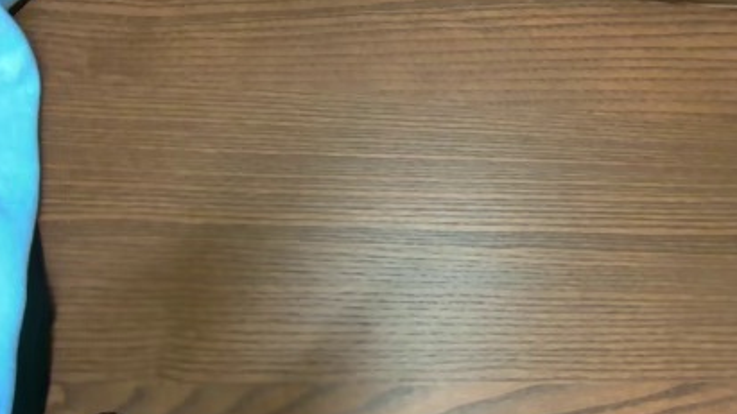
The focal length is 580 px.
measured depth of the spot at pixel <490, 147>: 36 centimeters
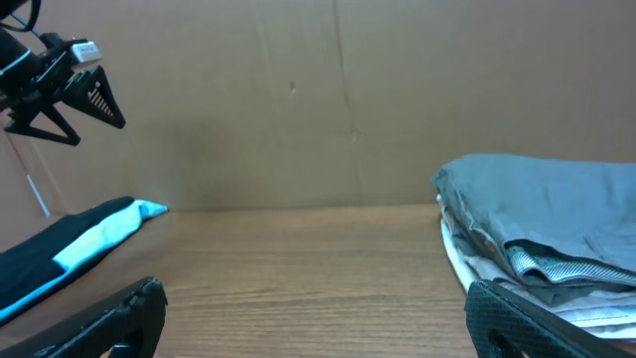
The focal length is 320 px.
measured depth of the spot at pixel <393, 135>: 61 centimeters
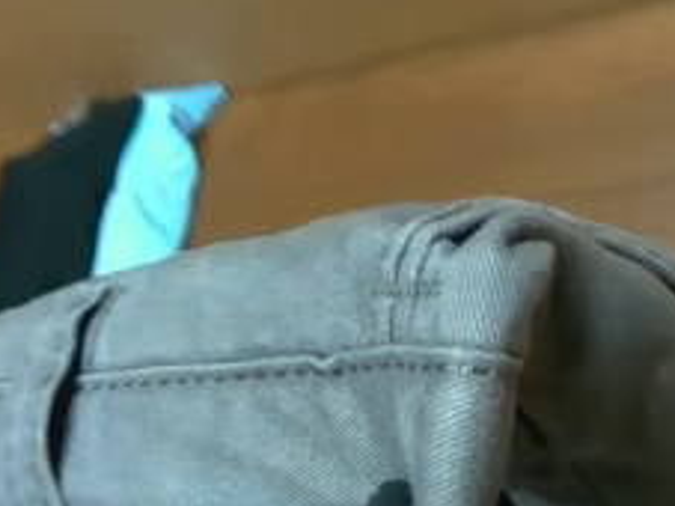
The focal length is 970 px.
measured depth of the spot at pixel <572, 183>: 72 centimeters
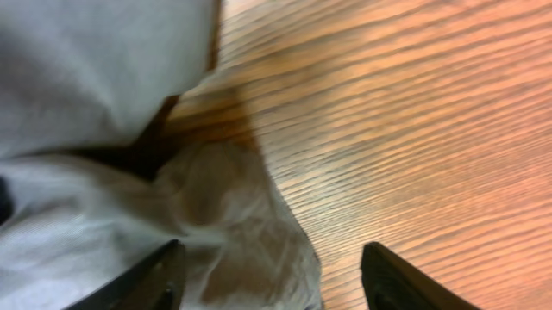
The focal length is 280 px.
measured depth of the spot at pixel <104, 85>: 13 centimeters
